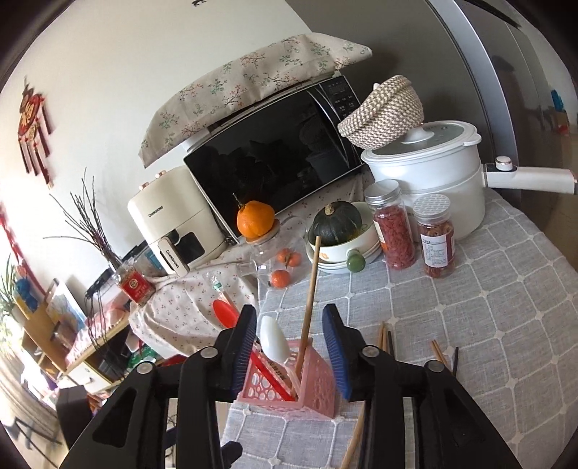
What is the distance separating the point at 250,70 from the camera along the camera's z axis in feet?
1.17

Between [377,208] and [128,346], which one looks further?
[128,346]

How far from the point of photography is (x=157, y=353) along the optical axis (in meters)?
0.66

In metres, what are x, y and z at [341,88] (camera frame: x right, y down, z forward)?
(0.124, -0.402, 0.421)

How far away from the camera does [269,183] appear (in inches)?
19.73

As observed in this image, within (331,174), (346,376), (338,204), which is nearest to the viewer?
(346,376)

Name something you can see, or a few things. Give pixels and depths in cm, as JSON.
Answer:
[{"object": "microwave", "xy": [274, 158], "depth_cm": 47.9}, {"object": "pink basket", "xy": [318, 389], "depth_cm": 20.4}, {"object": "white pot", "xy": [433, 173], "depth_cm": 25.6}, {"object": "bowl", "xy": [335, 253], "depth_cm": 38.4}, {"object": "air fryer", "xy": [173, 224], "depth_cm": 53.4}]

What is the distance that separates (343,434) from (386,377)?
0.21 m

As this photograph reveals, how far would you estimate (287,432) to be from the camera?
0.22m

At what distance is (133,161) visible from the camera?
0.65 metres

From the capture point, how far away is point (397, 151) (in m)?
0.30

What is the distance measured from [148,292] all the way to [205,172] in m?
0.45

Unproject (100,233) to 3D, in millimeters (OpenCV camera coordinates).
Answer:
(-776, -81, 658)

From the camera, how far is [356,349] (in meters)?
0.08

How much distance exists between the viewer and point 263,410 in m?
0.27

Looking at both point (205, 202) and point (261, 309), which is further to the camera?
point (205, 202)

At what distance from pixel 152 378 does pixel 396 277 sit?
1.198ft

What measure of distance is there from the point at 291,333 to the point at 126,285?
0.57 m
